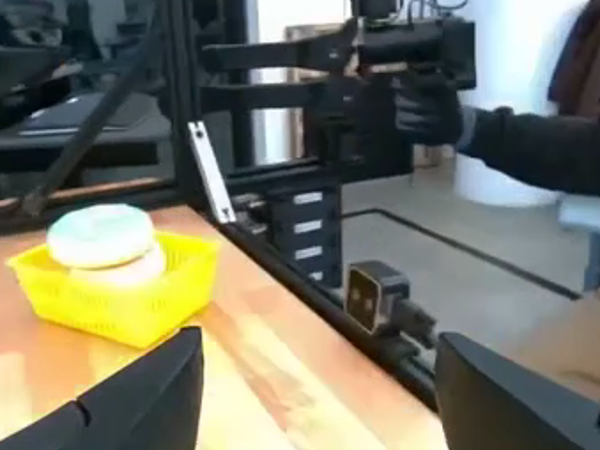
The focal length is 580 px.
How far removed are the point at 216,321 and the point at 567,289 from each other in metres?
2.162

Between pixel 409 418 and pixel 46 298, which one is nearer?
pixel 409 418

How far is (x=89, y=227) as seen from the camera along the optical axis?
0.446 m

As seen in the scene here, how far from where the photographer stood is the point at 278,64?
0.842m

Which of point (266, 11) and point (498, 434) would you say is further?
point (266, 11)

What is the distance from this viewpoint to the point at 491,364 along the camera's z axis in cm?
9.1

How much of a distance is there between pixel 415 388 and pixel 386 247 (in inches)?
96.82

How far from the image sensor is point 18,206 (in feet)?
2.340

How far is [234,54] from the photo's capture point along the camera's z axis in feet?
2.729

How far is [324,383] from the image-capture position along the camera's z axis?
394mm

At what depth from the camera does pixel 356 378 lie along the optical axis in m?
0.400

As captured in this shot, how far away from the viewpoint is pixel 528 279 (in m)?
2.435

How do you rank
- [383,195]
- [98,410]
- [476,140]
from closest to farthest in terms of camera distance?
[98,410], [476,140], [383,195]

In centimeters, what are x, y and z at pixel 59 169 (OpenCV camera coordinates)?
(-30.4, -7.0, 70.9)

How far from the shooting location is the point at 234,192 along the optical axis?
0.842 meters

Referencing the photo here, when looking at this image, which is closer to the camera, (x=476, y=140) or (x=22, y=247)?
(x=22, y=247)

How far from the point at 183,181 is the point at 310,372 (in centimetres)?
45.1

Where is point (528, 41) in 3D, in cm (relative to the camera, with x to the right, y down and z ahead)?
(112.8, -90.6, 296.2)

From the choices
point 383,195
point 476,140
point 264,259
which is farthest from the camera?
point 383,195

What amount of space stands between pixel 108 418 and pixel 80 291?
401mm

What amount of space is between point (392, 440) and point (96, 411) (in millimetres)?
302

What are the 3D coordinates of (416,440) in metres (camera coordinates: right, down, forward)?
(0.069, 0.128, 0.340)

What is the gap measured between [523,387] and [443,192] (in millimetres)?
3611
